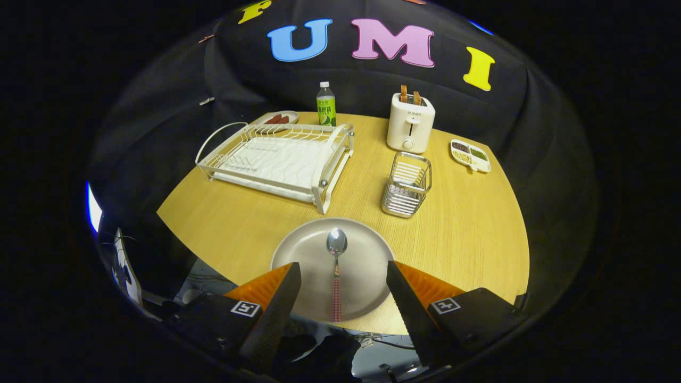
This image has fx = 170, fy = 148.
Input: From where this photo was taken, how far away is the shallow dish located at (292, 116)?
Output: 64.1 centimetres
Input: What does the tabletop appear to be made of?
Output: The tabletop appears to be made of light-coloured wood or a wood-look laminate.
Input: I wonder if the spot at (483, 160) is further away from the camera than the spoon located at (336, 273).
Output: Yes
Input: Camera distance of the white toaster located at (409, 123)?
Output: 37.9 centimetres
Input: The wooden counter located at (467, 229) closer than 20 centimetres to the lens?
Output: No
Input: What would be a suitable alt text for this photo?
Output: A fisheye view of two gripper fingers over a plate with a spoon, on a table with a dish rack, a toaster and a bottle.
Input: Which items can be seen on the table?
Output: Plate, spoon, dish rack, wire basket, toaster, bottle, small dishes
